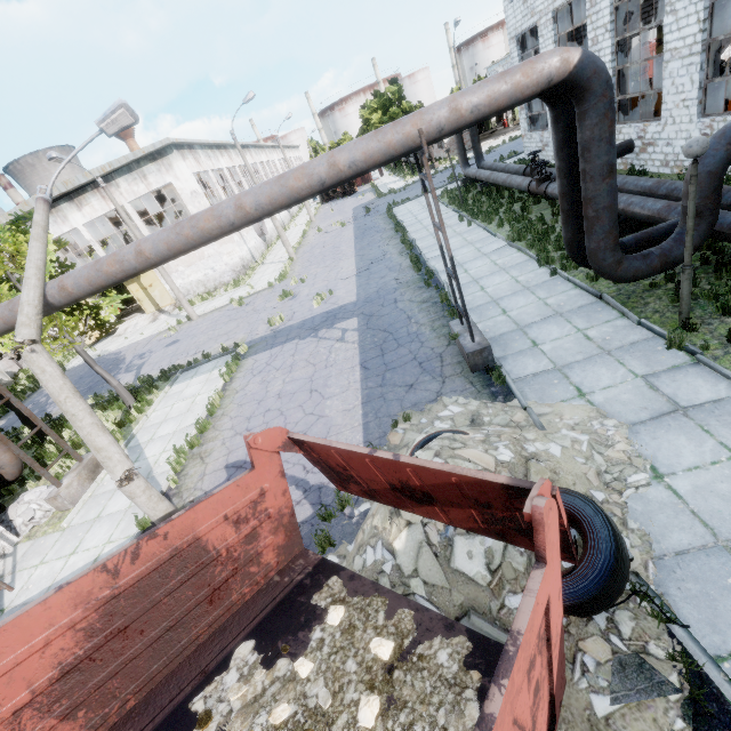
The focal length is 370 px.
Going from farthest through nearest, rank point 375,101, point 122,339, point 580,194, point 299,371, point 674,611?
point 375,101
point 122,339
point 299,371
point 580,194
point 674,611

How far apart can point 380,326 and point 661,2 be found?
27.6 metres

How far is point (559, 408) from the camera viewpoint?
6781 millimetres

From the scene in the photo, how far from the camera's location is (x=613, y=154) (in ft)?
21.4

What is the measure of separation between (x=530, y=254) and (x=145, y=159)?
2622 cm

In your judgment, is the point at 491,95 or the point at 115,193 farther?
the point at 115,193

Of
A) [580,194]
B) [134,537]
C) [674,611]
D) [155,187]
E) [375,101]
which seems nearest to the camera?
[674,611]

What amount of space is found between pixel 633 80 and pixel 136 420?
53.1 meters

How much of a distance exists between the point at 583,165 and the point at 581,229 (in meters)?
1.65

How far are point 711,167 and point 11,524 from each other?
1891 cm

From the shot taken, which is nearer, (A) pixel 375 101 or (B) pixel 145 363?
(B) pixel 145 363

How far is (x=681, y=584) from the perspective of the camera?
416 cm

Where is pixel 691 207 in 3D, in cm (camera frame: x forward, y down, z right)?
(616, -266, 549)

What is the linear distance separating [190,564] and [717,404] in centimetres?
768

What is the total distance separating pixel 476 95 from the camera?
237 inches

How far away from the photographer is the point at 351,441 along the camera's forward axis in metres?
8.32

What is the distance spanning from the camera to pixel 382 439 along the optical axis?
800cm

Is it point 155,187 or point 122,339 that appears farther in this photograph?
point 122,339

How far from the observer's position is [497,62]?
7150cm

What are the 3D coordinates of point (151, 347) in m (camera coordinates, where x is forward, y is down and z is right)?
(22.52, -1.09, -13.19)

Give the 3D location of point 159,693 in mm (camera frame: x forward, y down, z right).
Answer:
(3268, 2936, -1843)

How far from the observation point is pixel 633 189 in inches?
445

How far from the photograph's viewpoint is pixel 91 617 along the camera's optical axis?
2.96 metres
